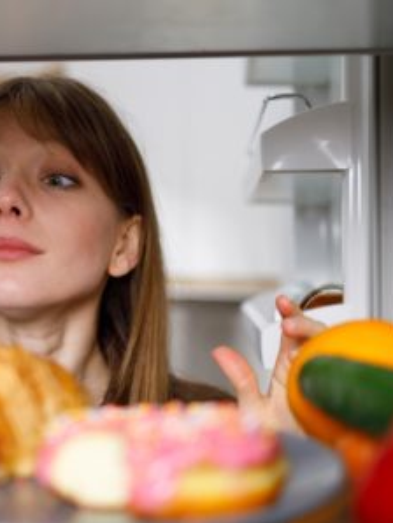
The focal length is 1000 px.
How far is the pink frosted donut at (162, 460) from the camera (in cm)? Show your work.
Endpoints: (37, 460), (285, 460)
Real size ~ 10.3 cm
Apparent size = 285 - 37 = 248 px
Depth = focal length * real size / apparent size = 1000 * 10.3 / 248 = 41.5 cm
